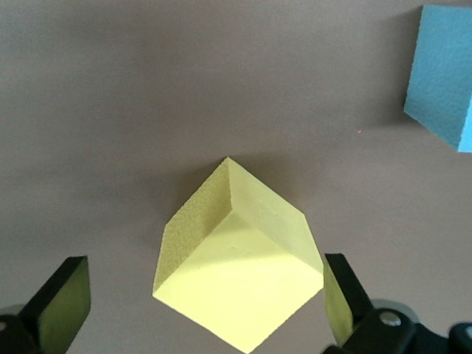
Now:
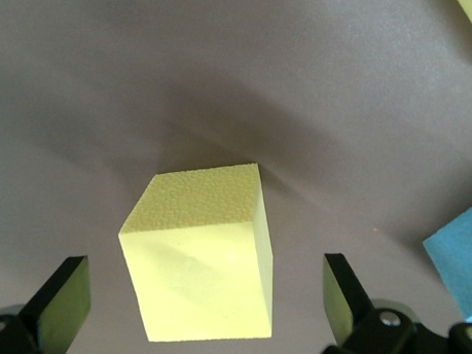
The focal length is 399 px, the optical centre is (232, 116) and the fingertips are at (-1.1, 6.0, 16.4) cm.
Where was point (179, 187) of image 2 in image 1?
[182, 222]
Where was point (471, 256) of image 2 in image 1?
[434, 95]
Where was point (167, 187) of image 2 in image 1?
[174, 229]
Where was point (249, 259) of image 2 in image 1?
[259, 237]
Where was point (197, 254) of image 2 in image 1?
[219, 264]
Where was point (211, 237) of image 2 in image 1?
[216, 243]
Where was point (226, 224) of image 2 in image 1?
[217, 226]
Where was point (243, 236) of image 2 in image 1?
[236, 224]
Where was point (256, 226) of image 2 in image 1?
[252, 207]
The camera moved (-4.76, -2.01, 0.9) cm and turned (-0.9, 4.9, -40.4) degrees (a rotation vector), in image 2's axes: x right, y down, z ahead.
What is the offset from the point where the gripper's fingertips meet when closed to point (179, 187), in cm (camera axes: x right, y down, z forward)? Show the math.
Match in image 1: (182, 222)
Lens distortion: small
Without the rotation = (182, 222) rotated by (0.9, -4.9, 40.4) degrees = (94, 148)
Parallax in x = 94 - 179 = -85 px
Pixels from centre = 94 - 232 = -138 px
Depth = (focal length × move right - pixels from centre × move ahead) / parallax = (399 × (-4.76) - (-138) × 0.9) / (-85) = (-1899.24 - (-124.2)) / (-85) = -1775.04 / (-85) = 20.9 cm
Right of the camera = (x - centre x) × depth / focal length = (179 - 232) × 20.9 / 399 = -2.8 cm
Down from the camera = (y - centre y) × depth / focal length = (187 - 116) × 20.9 / 399 = 3.7 cm
Offset = (right, down, depth) - fingertips = (-2.8, 3.7, 20.9) - (-1.1, 6.0, 16.4) = (-1.7, -2.3, 4.5) cm
Between the fingers? no
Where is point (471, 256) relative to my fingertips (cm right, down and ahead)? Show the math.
Match in image 1: (434, 95)
Lens distortion: small
Without the rotation = (434, 95) rotated by (0.9, -4.9, 40.4) degrees = (364, 210)
Parallax in x = 364 - 471 = -107 px
Pixels from centre = 364 - 232 = 132 px
Depth = (focal length × move right - pixels from centre × move ahead) / parallax = (399 × (-4.76) - 132 × 0.9) / (-107) = (-1899.24 - 118.8) / (-107) = -2018.04 / (-107) = 18.9 cm
Right of the camera = (x - centre x) × depth / focal length = (471 - 232) × 18.9 / 399 = 11.3 cm
Down from the camera = (y - centre y) × depth / focal length = (256 - 116) × 18.9 / 399 = 6.6 cm
Offset = (right, down, depth) - fingertips = (11.3, 6.6, 18.9) - (-1.1, 6.0, 16.4) = (12.4, 0.6, 2.5) cm
Between the fingers? no
